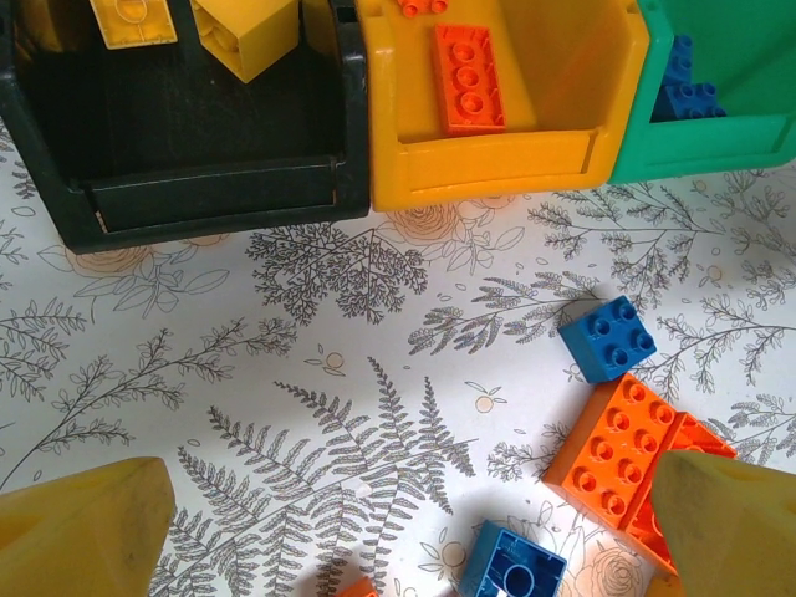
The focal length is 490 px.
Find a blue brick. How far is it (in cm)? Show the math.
Location: (610, 341)
Edges: (576, 360), (641, 323)
Span in the image = sqrt((641 - 576)^2 + (360 - 323)^2) = 75 px
Physical span ≈ 3.6 cm
Distance from the camera = focal length * physical span / span in the image = 490 * 3.6 / 75 = 23.5 cm
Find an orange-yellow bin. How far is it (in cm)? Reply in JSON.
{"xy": [567, 55], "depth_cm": 23.7}
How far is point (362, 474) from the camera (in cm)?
21.2
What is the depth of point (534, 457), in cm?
22.9
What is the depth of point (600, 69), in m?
0.217
